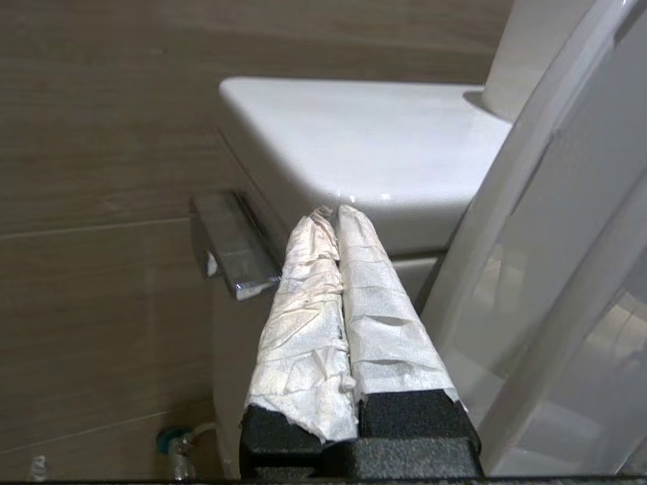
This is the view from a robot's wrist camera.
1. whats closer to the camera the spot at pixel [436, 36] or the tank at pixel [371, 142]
The tank at pixel [371, 142].
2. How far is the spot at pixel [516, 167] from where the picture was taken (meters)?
0.165 meters.
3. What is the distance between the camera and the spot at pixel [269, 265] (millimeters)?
223 millimeters.
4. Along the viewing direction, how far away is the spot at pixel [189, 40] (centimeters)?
39.1 centimeters.
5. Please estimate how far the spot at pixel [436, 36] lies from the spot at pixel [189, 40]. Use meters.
0.280 meters.
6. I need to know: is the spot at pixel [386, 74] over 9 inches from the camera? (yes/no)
Yes.
